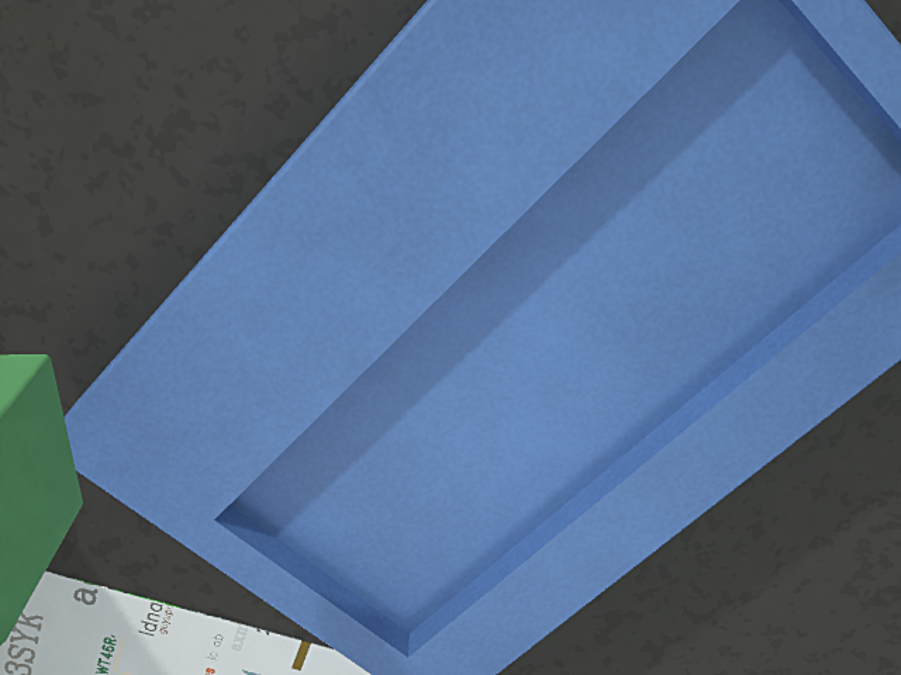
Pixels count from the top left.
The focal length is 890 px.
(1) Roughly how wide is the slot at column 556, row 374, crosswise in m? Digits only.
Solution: 0.04
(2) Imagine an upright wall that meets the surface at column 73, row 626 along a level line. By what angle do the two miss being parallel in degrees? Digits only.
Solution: 90
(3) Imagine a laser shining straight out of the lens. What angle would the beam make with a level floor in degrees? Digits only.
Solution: 66
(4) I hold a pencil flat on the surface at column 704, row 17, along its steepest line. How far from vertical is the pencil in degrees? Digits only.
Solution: 90
